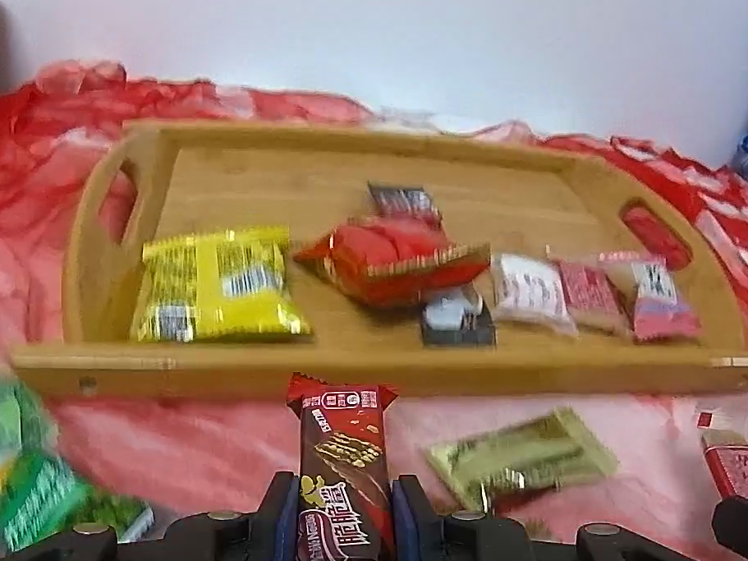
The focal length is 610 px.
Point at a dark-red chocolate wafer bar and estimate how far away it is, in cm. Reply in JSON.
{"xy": [342, 480], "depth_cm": 13.4}
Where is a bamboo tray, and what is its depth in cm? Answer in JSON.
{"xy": [396, 369], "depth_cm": 24.5}
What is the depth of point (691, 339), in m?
0.302
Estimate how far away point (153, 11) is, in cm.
57.9
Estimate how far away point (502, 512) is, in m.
0.225
